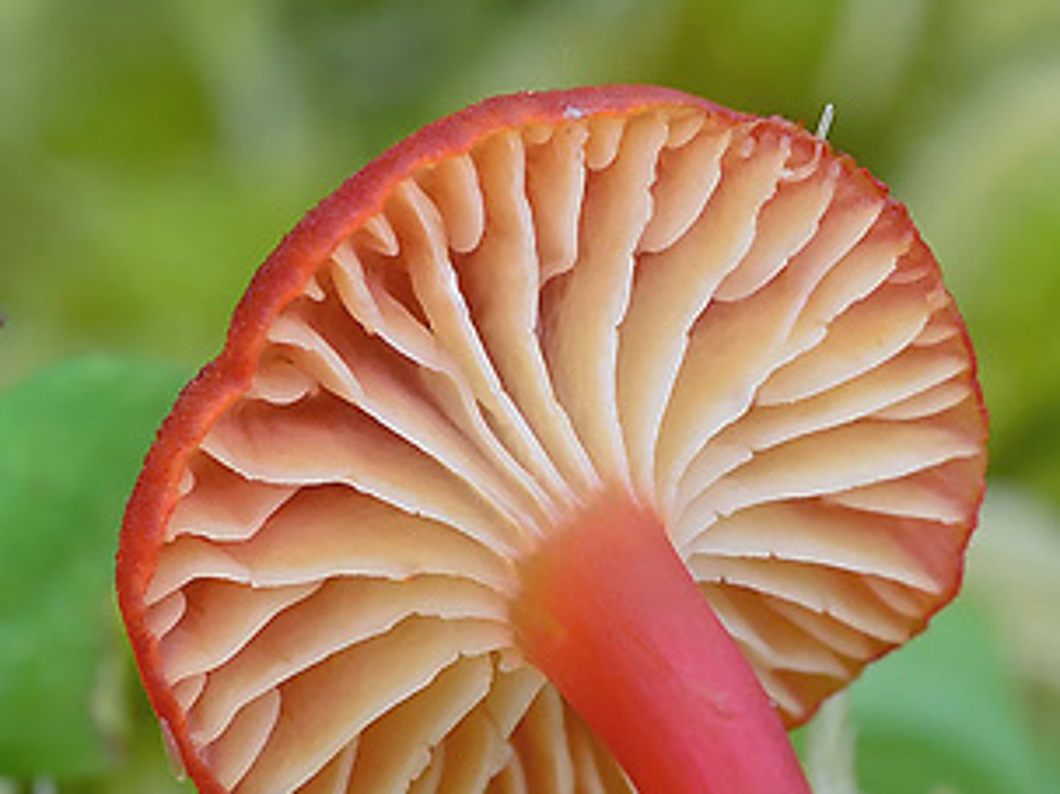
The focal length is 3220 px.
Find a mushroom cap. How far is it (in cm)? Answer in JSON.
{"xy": [509, 431], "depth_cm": 8.3}
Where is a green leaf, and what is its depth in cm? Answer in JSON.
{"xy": [15, 571], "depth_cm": 10.1}
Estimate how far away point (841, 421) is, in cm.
8.7
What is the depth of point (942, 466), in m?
0.088
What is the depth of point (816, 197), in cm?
8.2
